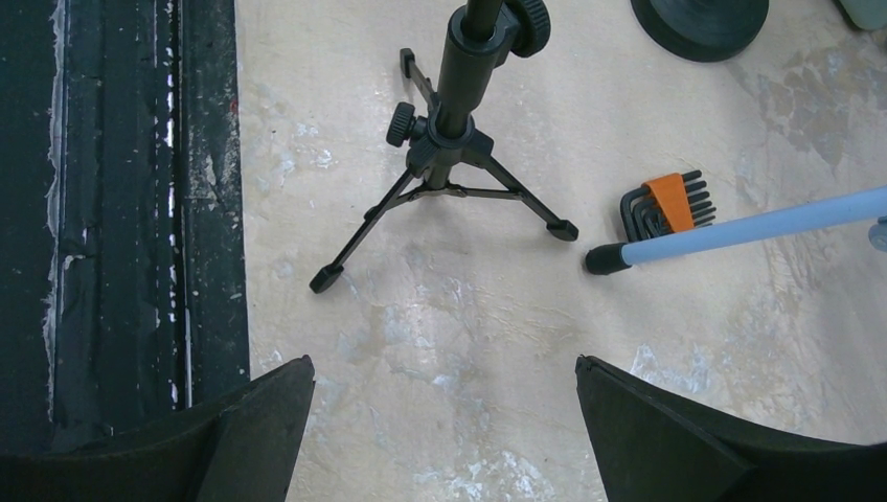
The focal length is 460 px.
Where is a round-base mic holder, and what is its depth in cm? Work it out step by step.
Position in the image: (703, 30)
Edges: (645, 30), (759, 30)
Size in pixels = 759 - 645 = 114 px
True size ≈ 8.8 cm
Distance from the camera = focal length × true size / size in pixels = 460 × 8.8 / 114 = 35.5 cm
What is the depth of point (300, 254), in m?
0.284
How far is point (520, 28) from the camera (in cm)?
15.3
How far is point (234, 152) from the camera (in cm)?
29.3
